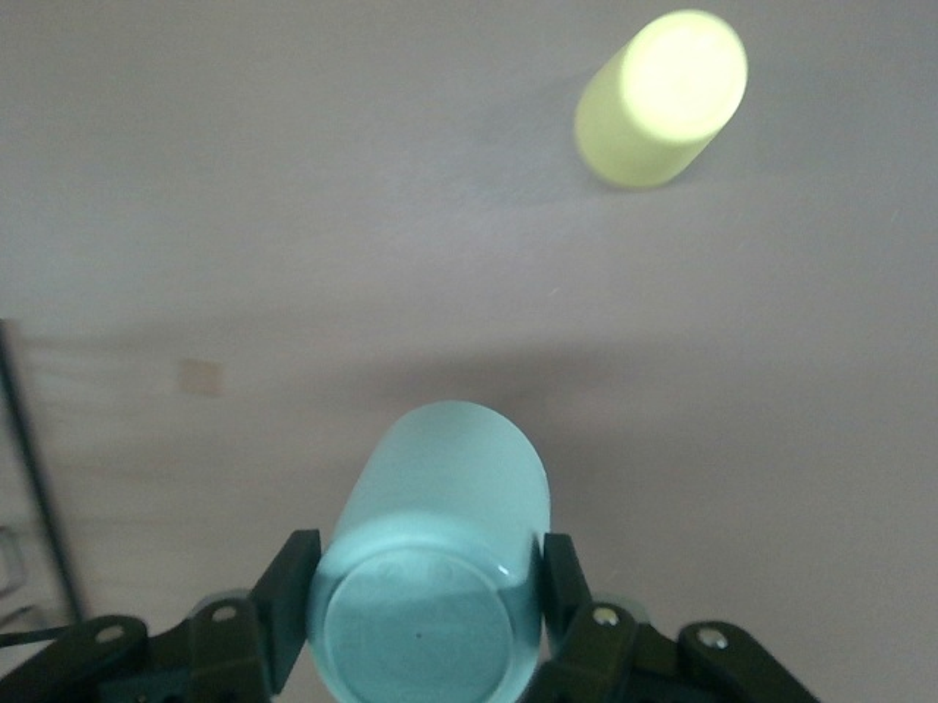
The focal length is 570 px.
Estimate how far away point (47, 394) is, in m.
0.381
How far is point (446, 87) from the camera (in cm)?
33.7
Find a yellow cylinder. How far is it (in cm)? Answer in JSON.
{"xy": [669, 91], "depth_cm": 25.3}
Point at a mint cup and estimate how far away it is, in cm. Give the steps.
Position in the image: (425, 608)
Opposite edges: (330, 545), (539, 563)
Apparent size = sqrt((539 - 330)^2 + (563 - 545)^2) = 210 px
Physical size ≈ 4.9 cm
Depth = focal length * physical size / apparent size = 570 * 4.9 / 210 = 13.3 cm
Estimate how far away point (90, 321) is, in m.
0.372
